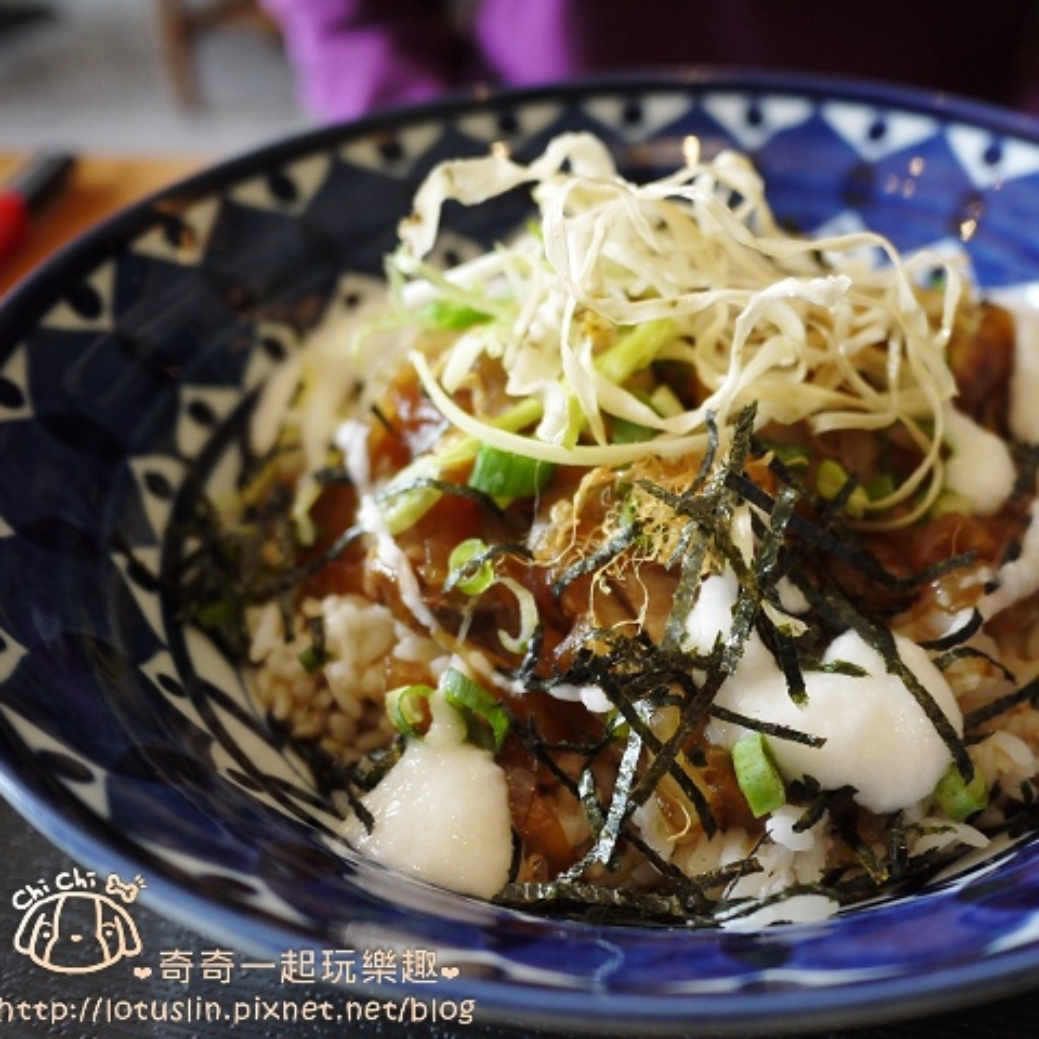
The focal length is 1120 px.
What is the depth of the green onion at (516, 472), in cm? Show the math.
Edges: (474, 463), (547, 484)
True size ≈ 1.9 cm
Apparent size = √((547 - 474)² + (484 - 463)²) = 76 px
Distance from the camera = focal length × true size / apparent size = 1120 × 1.9 / 76 = 28.0 cm
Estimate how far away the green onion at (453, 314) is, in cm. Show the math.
Edges: (422, 314), (493, 317)
True size ≈ 2.0 cm
Apparent size = √((493 - 422)² + (317 - 314)²) = 71 px
Distance from the camera = focal length × true size / apparent size = 1120 × 2.0 / 71 = 31.5 cm
